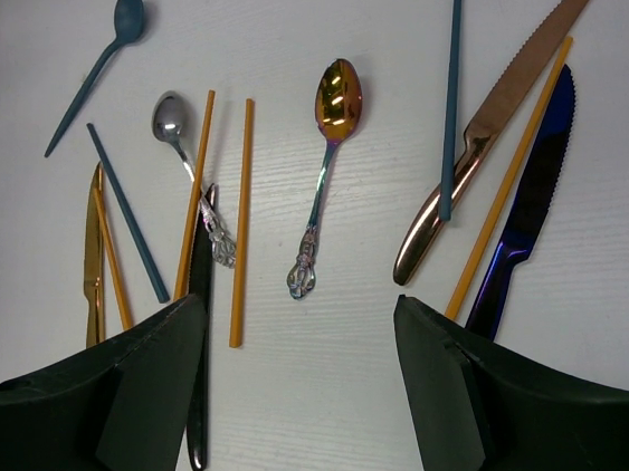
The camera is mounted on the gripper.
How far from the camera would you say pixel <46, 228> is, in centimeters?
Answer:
Approximately 40.2 centimeters.
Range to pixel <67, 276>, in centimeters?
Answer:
Approximately 38.6 centimeters.
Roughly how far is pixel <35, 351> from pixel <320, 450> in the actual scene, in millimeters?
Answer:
Approximately 283 millimeters.
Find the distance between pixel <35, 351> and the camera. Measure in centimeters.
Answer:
Approximately 39.0 centimeters.
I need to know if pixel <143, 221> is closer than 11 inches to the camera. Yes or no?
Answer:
No.
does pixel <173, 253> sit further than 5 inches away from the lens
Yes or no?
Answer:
Yes.
